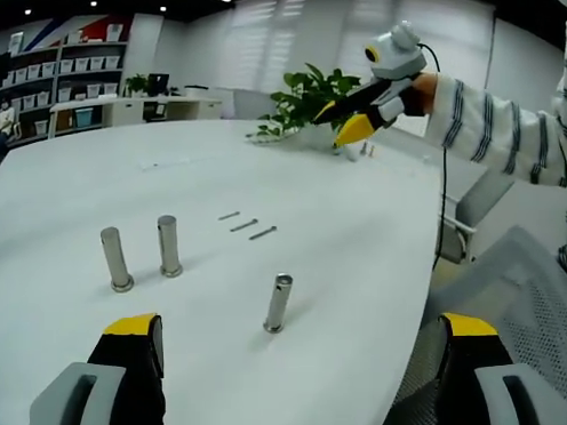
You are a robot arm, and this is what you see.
Between the surface at (217, 169) and the surface at (297, 63), the one more in the foreground is the surface at (217, 169).
The surface at (190, 354) has a depth from the camera of 16.4 cm.
The range from the camera to the surface at (236, 78) is 345.0 cm.
The camera is separated from the surface at (316, 175) by 66.2 cm.
Measured point to point, the surface at (316, 175) and the surface at (297, 63) are 277.7 cm apart.
The surface at (338, 182) lies at roughly 64.8 cm from the camera.
